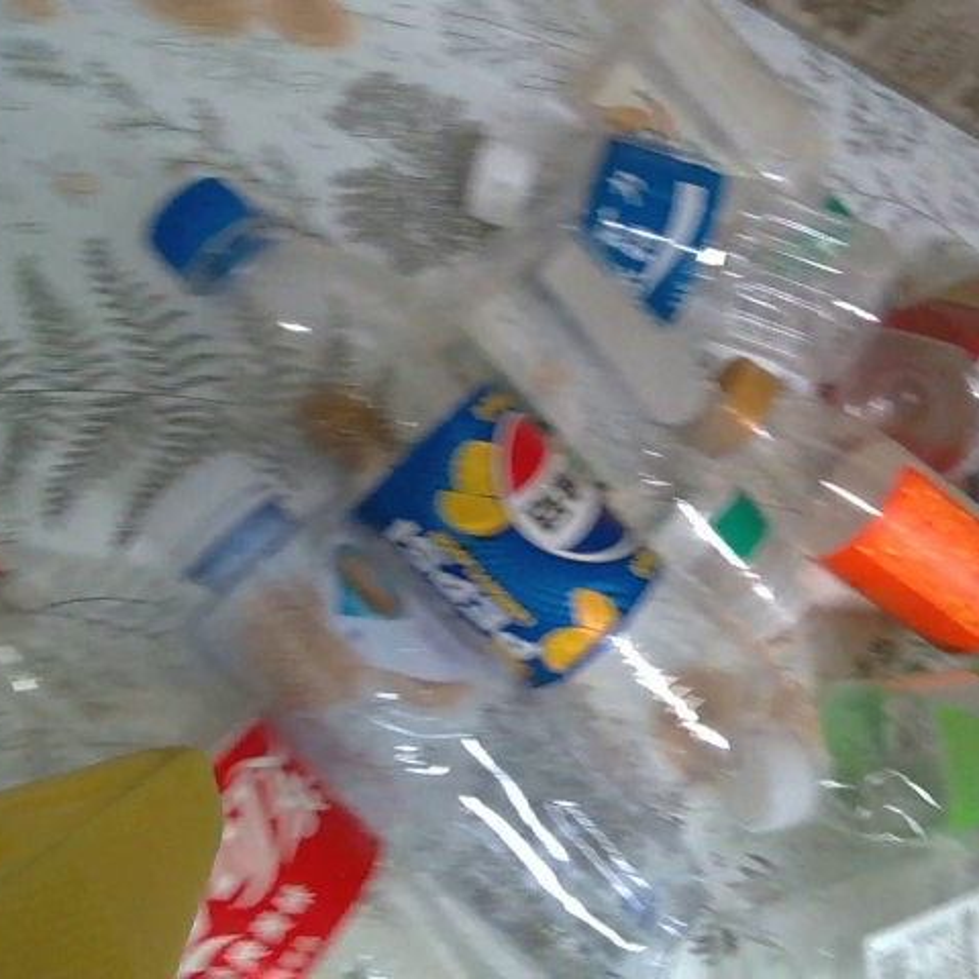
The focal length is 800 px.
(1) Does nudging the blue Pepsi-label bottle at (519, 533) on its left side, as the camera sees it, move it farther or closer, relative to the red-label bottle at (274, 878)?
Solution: farther
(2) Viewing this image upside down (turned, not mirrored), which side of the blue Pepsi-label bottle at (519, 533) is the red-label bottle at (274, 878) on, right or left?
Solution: right
